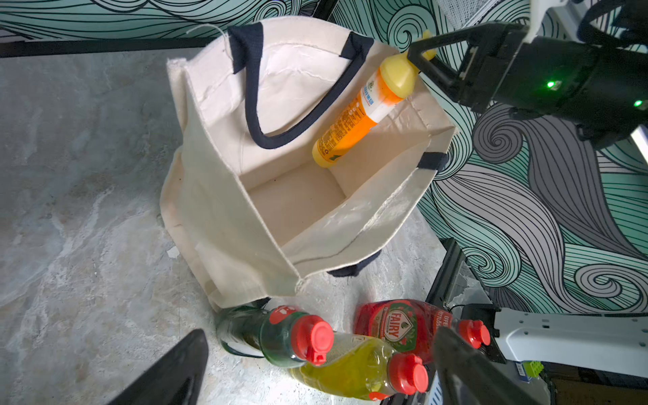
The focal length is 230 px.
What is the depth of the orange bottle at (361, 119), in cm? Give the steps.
True span ≈ 20.8 cm
Edge pixels: (322, 167), (410, 62)
Apparent span = √((410 - 322)² + (167 - 62)²) = 137 px
Distance from the camera = focal length · true span / apparent span = 230 · 20.8 / 137 = 34.9 cm
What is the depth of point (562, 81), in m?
0.208
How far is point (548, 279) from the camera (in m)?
0.606
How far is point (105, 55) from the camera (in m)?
0.354
